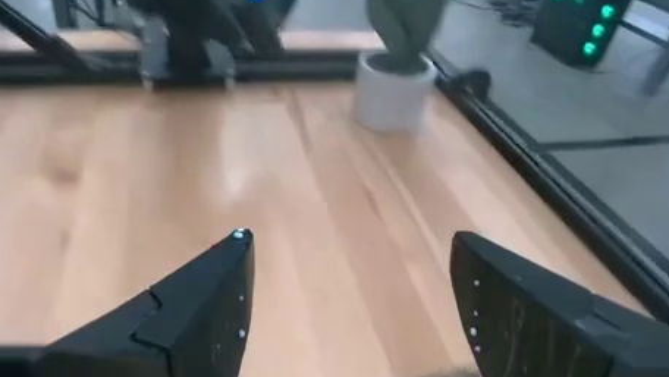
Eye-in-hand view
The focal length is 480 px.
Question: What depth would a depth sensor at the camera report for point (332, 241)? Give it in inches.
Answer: 17.3

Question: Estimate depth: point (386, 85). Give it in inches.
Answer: 22.5

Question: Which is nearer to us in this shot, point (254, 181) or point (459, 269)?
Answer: point (459, 269)

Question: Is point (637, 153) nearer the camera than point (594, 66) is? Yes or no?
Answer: Yes

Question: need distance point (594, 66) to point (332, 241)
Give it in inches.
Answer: 143.8

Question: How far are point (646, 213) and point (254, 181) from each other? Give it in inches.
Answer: 84.8

